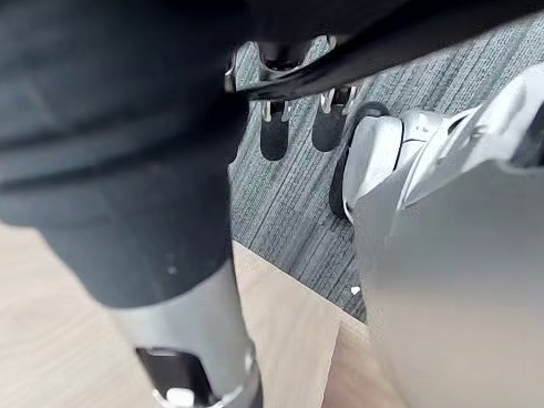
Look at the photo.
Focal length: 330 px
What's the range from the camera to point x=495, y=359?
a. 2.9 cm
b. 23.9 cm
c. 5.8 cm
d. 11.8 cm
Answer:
d.
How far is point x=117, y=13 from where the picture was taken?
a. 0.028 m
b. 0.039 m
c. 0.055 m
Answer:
b.
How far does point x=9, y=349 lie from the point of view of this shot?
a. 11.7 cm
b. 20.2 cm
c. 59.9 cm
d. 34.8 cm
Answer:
b.
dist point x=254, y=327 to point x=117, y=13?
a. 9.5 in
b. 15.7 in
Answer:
b.
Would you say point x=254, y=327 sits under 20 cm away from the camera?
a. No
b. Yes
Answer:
a.
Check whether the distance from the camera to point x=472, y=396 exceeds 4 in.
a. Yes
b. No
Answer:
a.
